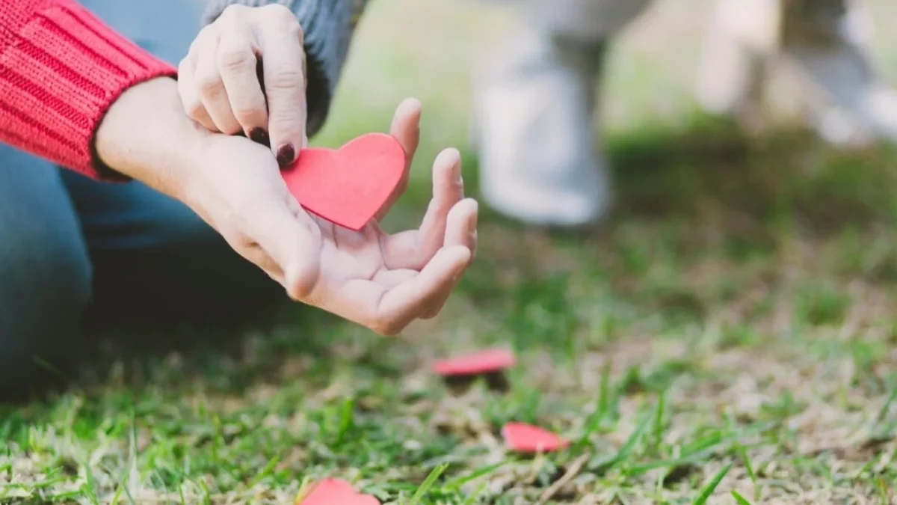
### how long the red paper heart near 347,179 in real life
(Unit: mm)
~57 mm

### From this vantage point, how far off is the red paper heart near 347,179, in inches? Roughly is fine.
~26 in

